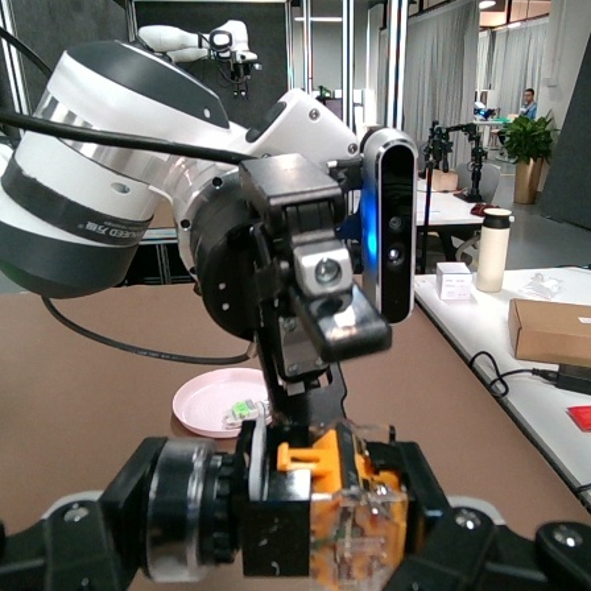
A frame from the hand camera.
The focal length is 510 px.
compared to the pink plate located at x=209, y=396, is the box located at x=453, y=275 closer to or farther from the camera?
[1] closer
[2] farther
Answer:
2
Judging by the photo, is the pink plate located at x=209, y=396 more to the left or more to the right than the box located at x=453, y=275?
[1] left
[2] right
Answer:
1
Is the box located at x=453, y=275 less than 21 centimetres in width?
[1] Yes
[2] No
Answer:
1
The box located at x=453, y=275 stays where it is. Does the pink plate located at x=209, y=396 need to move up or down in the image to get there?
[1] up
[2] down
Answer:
1
